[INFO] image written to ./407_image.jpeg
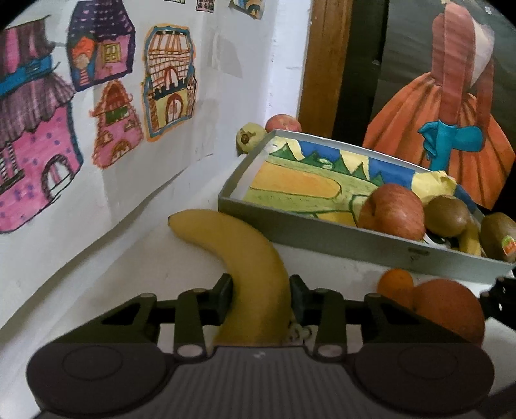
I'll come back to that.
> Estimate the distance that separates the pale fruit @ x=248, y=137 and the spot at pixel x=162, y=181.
about 18.8 centimeters
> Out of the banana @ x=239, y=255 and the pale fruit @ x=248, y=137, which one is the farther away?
the pale fruit
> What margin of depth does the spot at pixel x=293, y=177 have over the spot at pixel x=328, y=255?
about 11.5 centimeters
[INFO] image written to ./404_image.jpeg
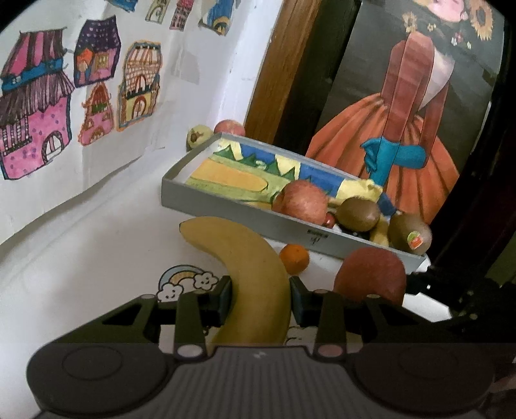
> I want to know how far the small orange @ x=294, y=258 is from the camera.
about 23.1 centimeters
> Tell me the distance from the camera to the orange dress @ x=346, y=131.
about 69.4 centimeters
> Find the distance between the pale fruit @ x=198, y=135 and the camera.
about 40.5 centimeters
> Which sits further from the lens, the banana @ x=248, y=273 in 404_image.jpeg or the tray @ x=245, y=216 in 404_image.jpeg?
the tray
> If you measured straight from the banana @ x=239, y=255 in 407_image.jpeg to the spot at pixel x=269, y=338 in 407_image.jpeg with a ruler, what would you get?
about 6.1 centimeters
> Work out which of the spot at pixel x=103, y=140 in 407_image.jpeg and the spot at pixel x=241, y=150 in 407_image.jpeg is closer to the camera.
the spot at pixel x=103, y=140 in 407_image.jpeg
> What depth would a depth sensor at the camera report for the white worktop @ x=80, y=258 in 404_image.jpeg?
about 16.7 centimeters
